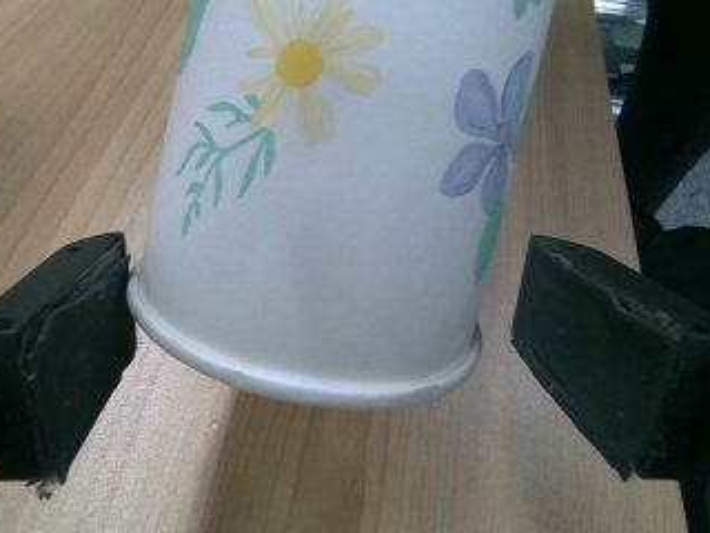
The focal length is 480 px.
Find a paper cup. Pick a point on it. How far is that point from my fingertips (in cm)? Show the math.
Where the fingertips would meet: pixel (336, 298), depth ≈ 11.4 cm
Paper cup: pixel (345, 125), depth ≈ 6.5 cm
Ahead = object depth − fingertip depth = 6.5 − 11.4 = -4.9 cm
Right of the fingertips ≈ -0.3 cm
Down from the fingertips ≈ -2.7 cm
Total distance = √(ahead² + right² + down²) = √((-4.9)² + (-0.3)² + (-2.7)²) = 5.6 cm
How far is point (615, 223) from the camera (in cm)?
18.8
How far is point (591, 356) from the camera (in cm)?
8.3
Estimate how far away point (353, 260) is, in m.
0.069
